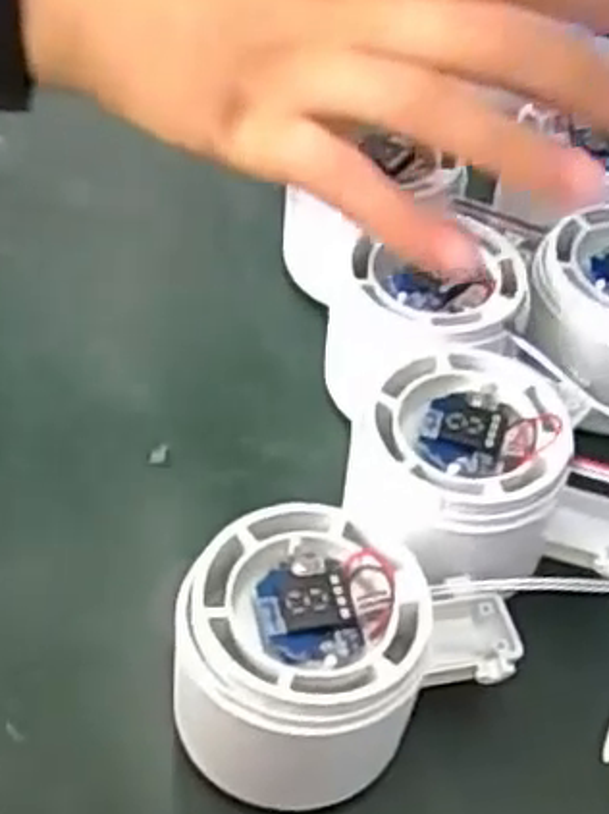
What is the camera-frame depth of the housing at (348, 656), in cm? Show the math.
Edge pixels: (173, 652), (524, 652)
Real span parallel to the image plane ≈ 8.4 cm
Span in pixels = 524 - 173 = 351 px
Focal length ≈ 1210 px
Depth = focal length × real span / span in pixels = 1210 × 8.4 / 351 = 29.0 cm
